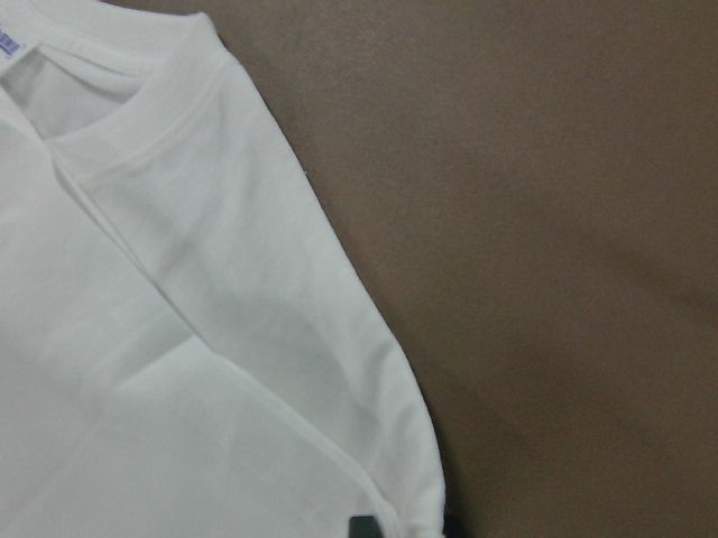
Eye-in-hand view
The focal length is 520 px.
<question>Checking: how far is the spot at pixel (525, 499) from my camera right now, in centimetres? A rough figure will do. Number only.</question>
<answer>15</answer>
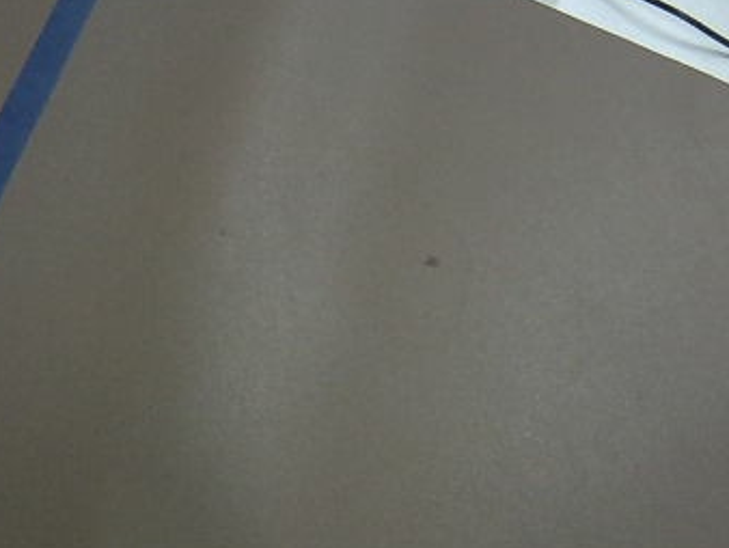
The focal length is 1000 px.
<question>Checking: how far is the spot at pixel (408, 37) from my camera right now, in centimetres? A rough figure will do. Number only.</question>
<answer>33</answer>
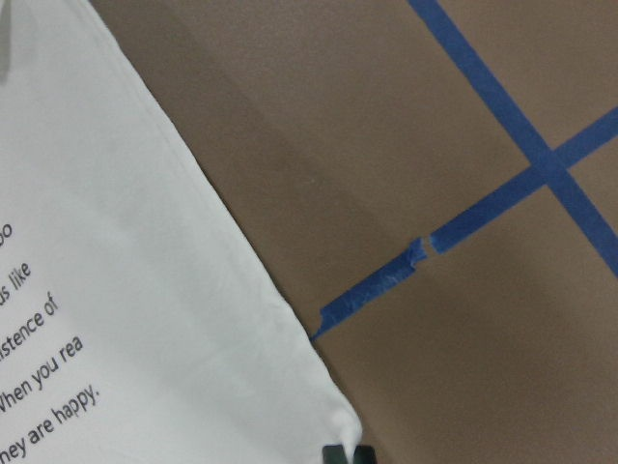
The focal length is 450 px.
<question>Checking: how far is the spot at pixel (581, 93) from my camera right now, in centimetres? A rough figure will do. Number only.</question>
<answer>19</answer>
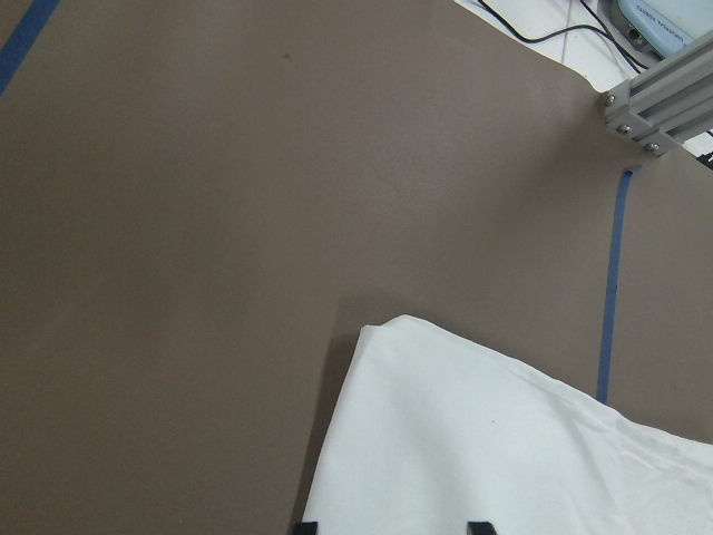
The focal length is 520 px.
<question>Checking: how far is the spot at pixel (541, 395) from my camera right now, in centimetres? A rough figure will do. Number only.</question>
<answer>33</answer>
